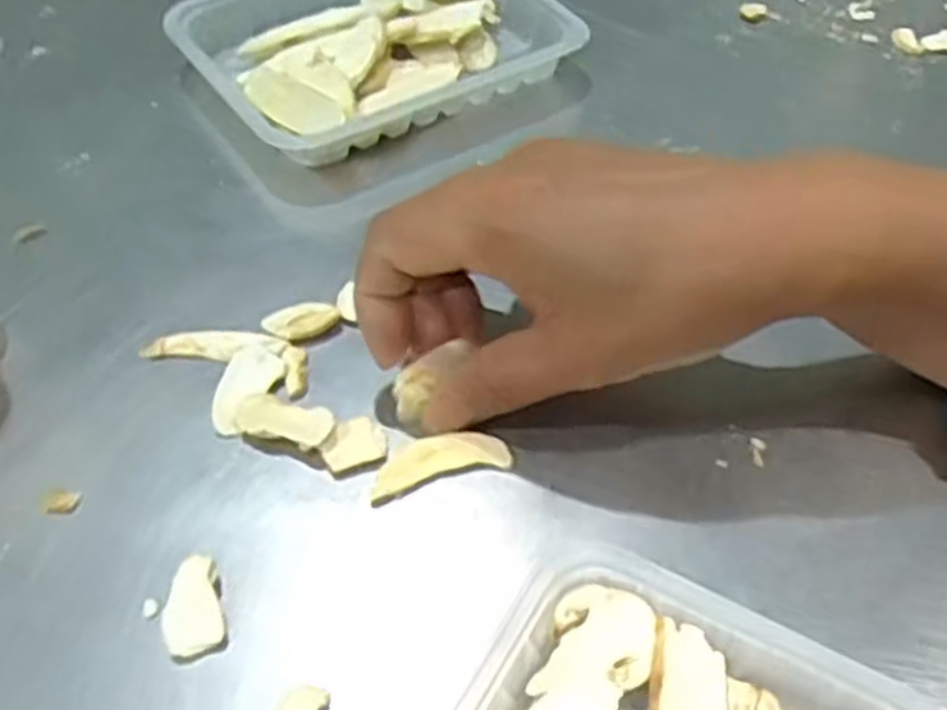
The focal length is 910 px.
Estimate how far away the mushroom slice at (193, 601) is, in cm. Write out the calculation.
Endpoints: (184, 559), (200, 657)
True span ≈ 2.9 cm
Span in pixels = √((200 − 184)² + (657 − 559)²) = 99 px
Distance = focal length × true span / span in pixels = 910 × 2.9 / 99 = 26.7 cm
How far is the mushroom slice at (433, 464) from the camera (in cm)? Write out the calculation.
Endpoints: (371, 493), (512, 454)
True span ≈ 4.9 cm
Span in pixels = √((512 − 371)² + (493 − 454)²) = 146 px
Distance = focal length × true span / span in pixels = 910 × 4.9 / 146 = 30.5 cm
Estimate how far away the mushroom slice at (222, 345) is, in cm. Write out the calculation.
Endpoints: (144, 347), (287, 347)
True span ≈ 5.1 cm
Span in pixels = 287 − 144 = 143 px
Distance = focal length × true span / span in pixels = 910 × 5.1 / 143 = 32.5 cm
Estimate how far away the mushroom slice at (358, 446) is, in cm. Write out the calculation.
Endpoints: (320, 457), (386, 434)
True span ≈ 2.3 cm
Span in pixels = √((386 − 320)² + (457 − 434)²) = 70 px
Distance = focal length × true span / span in pixels = 910 × 2.3 / 70 = 29.9 cm
